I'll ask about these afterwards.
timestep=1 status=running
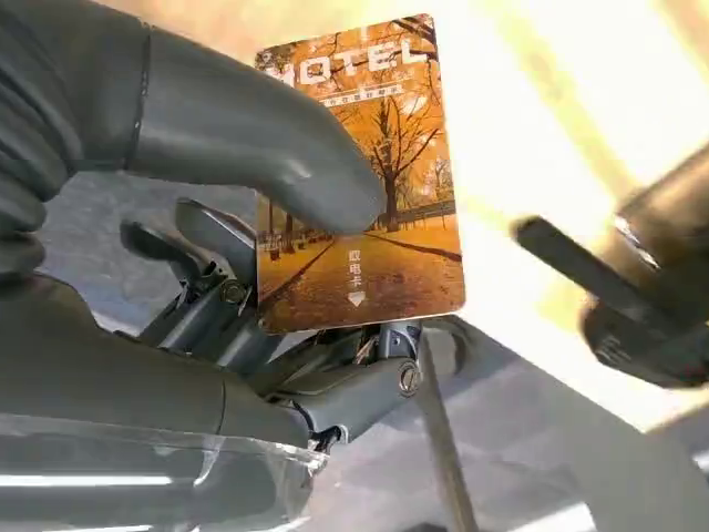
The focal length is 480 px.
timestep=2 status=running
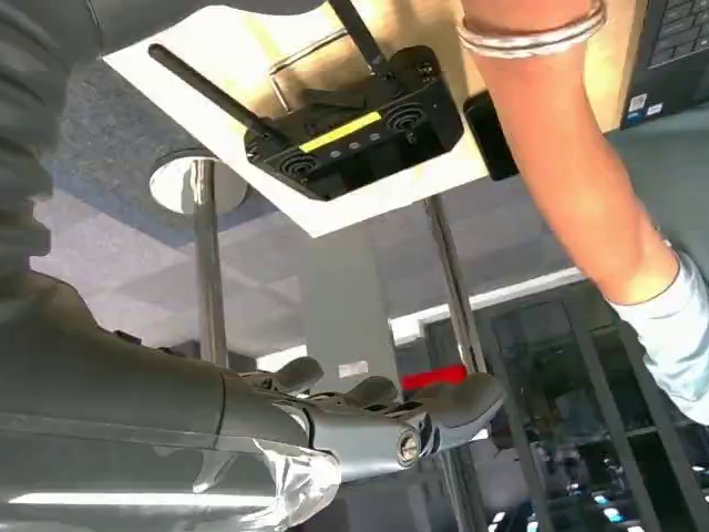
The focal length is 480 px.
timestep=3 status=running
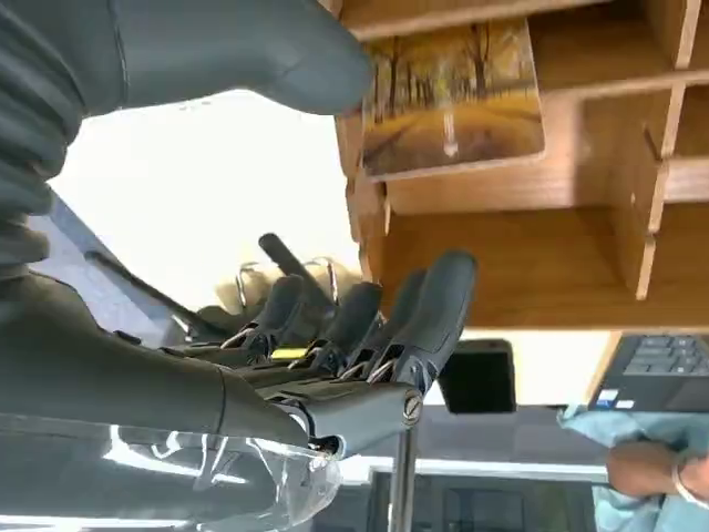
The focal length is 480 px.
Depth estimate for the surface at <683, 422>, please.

It's roughly 58.5 centimeters from the lens.

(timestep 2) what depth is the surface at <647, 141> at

Maybe 62.9 centimeters.

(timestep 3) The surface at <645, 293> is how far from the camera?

It's 17.4 centimeters away.

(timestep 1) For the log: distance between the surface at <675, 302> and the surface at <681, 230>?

approx 5.3 centimeters

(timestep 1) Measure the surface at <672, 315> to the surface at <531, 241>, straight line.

It's about 13.7 centimeters.

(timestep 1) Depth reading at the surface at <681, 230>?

About 26.5 centimeters from the camera.

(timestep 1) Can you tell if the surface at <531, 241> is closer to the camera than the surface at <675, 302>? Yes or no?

yes

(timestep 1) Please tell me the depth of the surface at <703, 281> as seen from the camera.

23.2 centimeters, roughly.

